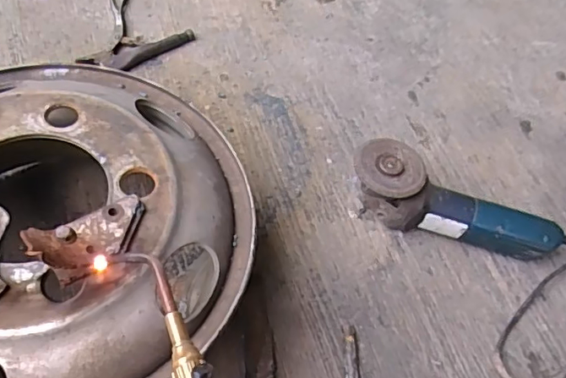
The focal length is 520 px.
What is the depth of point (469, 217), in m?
0.66
